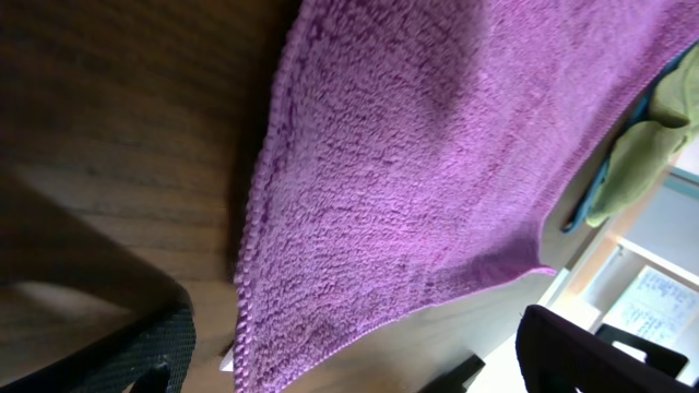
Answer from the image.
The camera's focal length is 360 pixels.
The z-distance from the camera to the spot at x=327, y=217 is 110 millimeters.
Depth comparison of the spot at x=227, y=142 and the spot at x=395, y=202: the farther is the spot at x=395, y=202.
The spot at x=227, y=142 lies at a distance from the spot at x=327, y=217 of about 41 millimeters.
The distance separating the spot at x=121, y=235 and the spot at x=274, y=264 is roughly 38 millimeters.
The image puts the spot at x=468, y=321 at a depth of 372 millimeters.
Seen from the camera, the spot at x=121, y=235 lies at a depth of 74 millimeters.
